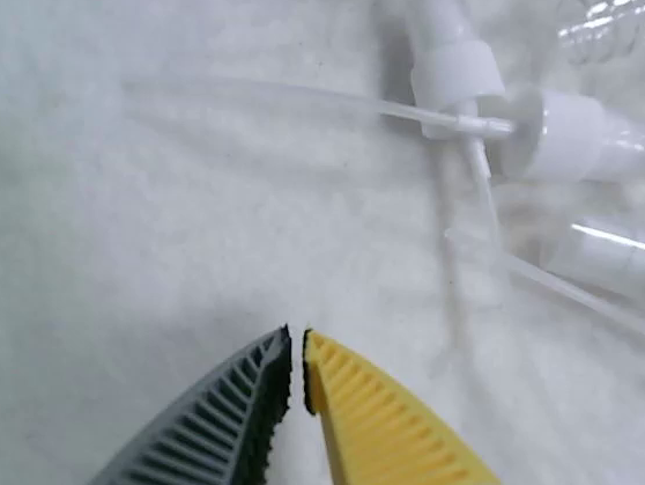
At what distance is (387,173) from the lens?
0.168m

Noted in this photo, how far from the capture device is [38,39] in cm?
17.0

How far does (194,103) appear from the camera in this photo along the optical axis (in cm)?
16.8

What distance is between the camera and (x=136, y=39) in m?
0.171

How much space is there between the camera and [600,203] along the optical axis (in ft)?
0.549

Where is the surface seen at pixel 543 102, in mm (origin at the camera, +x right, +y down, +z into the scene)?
(63, -40, 150)

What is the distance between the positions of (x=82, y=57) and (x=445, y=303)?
0.140 meters

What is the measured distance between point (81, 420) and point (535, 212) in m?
0.153

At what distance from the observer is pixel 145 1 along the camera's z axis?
0.173m

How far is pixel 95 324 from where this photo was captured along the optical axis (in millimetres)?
156

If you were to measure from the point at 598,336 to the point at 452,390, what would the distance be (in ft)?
0.164

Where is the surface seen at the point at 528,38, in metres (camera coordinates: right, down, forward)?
(0.068, -0.067, 0.175)

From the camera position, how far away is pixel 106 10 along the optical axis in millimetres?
172

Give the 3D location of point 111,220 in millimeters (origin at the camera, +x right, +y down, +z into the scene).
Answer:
(-65, -7, 161)

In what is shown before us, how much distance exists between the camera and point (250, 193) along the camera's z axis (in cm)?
16.5

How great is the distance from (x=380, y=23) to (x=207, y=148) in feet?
0.227

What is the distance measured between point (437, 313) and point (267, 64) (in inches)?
3.81
